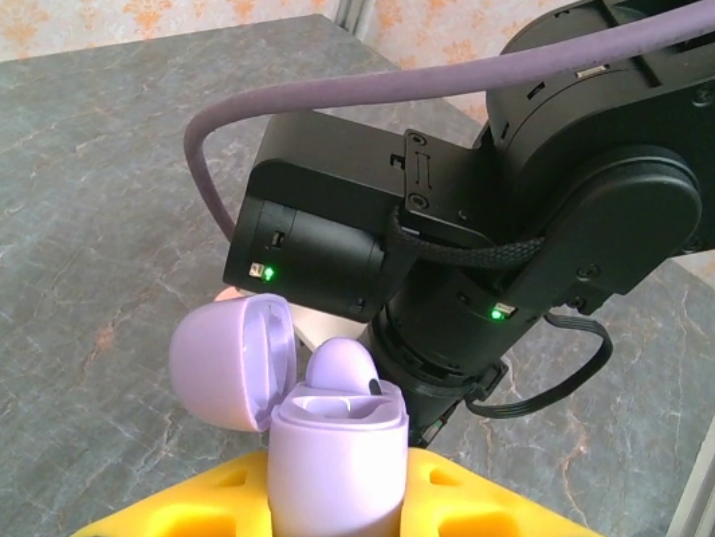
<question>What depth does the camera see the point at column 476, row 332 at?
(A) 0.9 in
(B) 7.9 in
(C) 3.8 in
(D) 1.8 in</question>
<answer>B</answer>
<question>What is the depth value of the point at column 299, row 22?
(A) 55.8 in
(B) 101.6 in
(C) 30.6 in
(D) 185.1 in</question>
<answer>C</answer>
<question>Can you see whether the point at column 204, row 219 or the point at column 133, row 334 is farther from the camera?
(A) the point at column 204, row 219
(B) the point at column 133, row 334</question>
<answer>A</answer>
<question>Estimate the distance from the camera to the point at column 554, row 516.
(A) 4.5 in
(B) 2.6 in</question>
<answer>B</answer>
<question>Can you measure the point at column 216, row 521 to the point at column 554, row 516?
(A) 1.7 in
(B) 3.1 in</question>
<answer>A</answer>
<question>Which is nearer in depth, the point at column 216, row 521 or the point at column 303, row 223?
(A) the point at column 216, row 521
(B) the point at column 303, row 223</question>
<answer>A</answer>
